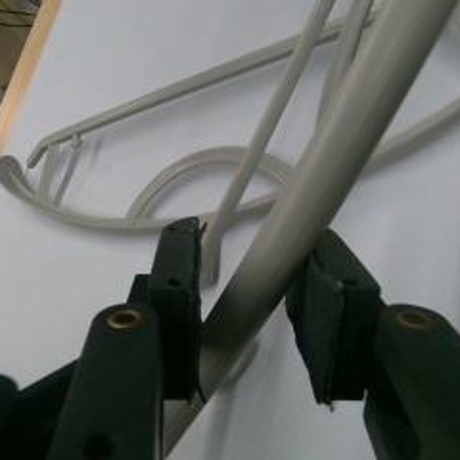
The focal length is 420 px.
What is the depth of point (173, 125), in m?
0.288
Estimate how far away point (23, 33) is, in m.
1.535
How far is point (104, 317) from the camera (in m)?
0.073
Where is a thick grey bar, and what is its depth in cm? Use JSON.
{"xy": [361, 115], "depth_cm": 7.6}
